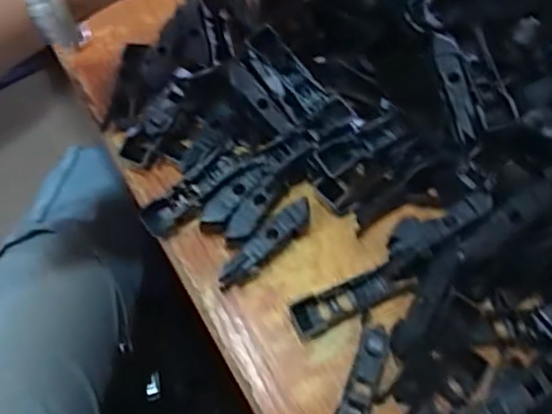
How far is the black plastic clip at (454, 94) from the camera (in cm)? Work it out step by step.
Endpoints: (442, 34), (469, 141)
True span ≈ 6.3 cm
Span in pixels = √((469 − 442)² + (141 − 34)²) = 110 px
Focal length ≈ 610 px
Depth = focal length × true span ÷ span in pixels = 610 × 6.3 ÷ 110 = 34.9 cm
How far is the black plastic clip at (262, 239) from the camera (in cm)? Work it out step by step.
Endpoints: (219, 284), (309, 204)
True span ≈ 6.8 cm
Span in pixels = √((309 − 219)² + (284 − 204)²) = 120 px
Depth = focal length × true span ÷ span in pixels = 610 × 6.8 ÷ 120 = 34.6 cm
